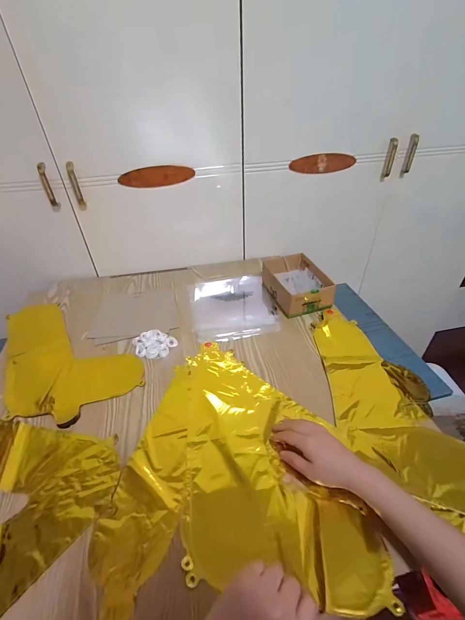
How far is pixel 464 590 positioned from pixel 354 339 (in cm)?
40.7

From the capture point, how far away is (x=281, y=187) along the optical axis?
864mm

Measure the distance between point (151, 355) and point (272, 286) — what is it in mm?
352

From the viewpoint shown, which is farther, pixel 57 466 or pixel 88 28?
pixel 88 28

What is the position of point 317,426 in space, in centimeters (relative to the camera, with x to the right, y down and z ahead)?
(13.2, 18.2, 45.8)

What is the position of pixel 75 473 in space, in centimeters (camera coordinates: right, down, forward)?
(-23.9, 24.9, 44.9)

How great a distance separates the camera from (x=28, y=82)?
61.6 centimetres

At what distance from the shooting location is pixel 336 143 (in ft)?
2.625

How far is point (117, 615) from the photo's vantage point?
1.091 ft

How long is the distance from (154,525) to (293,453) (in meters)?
0.215

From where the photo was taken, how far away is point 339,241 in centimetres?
120.3

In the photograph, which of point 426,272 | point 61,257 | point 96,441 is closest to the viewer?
point 96,441

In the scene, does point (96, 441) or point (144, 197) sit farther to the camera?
point (144, 197)

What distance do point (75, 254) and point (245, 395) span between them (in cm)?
63.3

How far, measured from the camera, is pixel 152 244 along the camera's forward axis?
89.3cm

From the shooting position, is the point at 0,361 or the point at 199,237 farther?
the point at 199,237

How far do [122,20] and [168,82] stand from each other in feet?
0.417

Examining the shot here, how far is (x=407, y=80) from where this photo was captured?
62.3cm

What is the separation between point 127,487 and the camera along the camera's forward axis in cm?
43.6

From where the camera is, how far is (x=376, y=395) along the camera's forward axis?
1.761 feet

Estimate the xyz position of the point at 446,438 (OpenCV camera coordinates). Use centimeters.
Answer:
(34.3, 20.6, 47.1)

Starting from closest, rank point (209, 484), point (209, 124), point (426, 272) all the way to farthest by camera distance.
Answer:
point (209, 484) < point (209, 124) < point (426, 272)

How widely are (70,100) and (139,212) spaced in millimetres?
276
